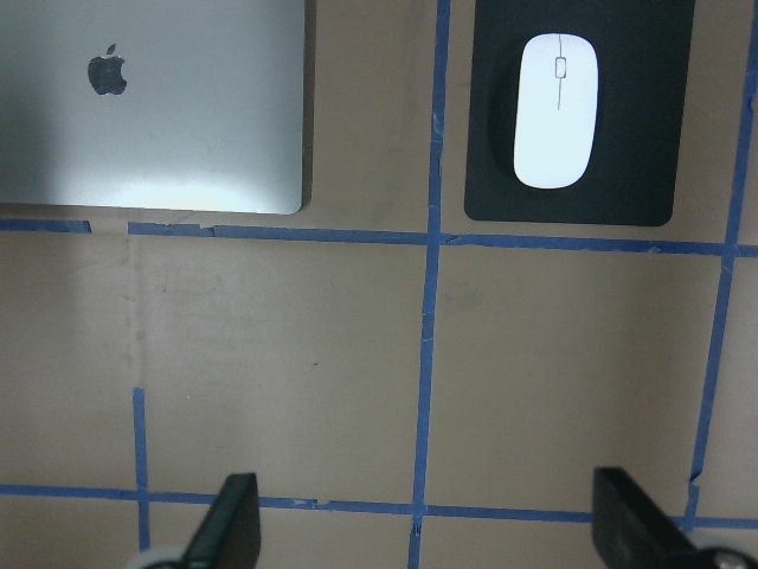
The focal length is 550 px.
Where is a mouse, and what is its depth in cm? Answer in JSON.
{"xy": [557, 112], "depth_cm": 40.7}
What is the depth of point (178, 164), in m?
0.436
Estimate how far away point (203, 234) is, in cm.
44.9
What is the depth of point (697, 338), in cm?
45.2
